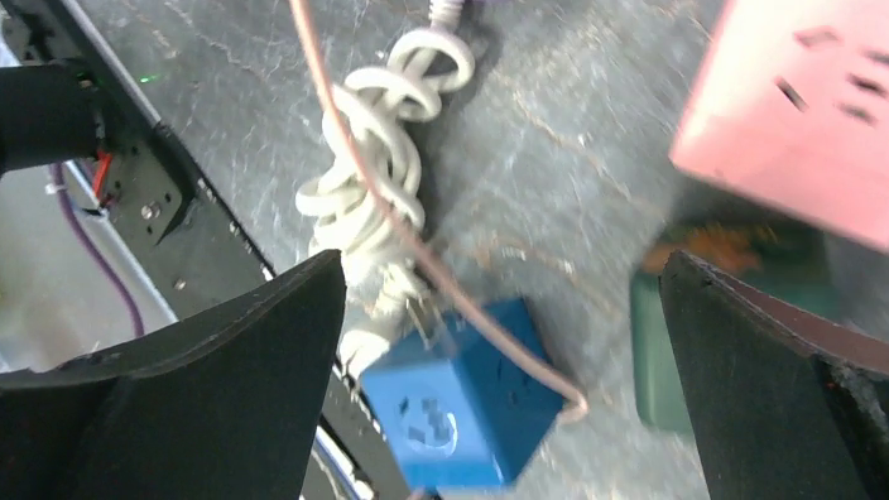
### Suppose the picture is mirrored top-to-bottom. Is the green cube located at (658, 356) then to the left or right of the pink socket cube located at (855, 134)?
left

### If the robot finishes with the pink socket cube located at (855, 134) and moves on to the green cube located at (658, 356), is its sideways motion in the image to the left or right?
left

### Using the usual image convention with the origin at the top-left corner, which has a smaller row index: the pink socket cube located at (855, 134) or the green cube located at (658, 356)?
the pink socket cube

### A scanner reads this picture one horizontal line at a time, beginning with the top line. Which of the pink socket cube located at (855, 134) or the green cube located at (658, 356) does it reach first?
the pink socket cube

